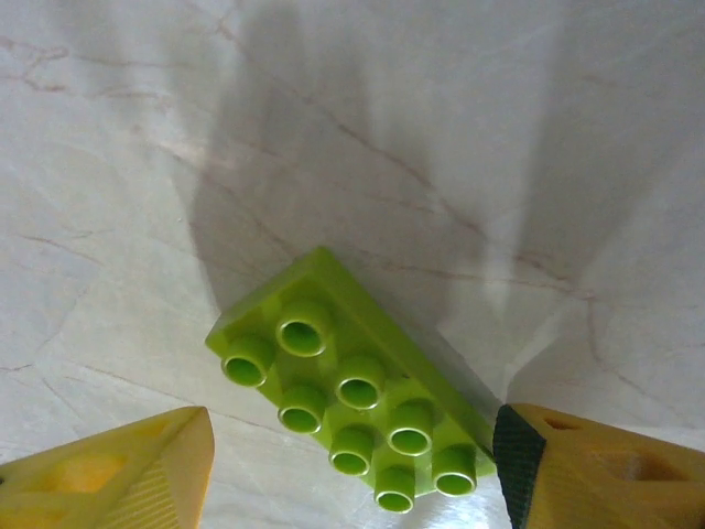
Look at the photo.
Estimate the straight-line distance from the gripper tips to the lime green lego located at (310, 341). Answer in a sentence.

Measured from the fingertips, the lime green lego located at (310, 341) is 2.6 centimeters away.

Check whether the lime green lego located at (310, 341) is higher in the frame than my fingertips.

Yes.

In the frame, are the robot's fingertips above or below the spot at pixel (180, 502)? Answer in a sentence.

The robot's fingertips appear above the spot at pixel (180, 502) in the frame.

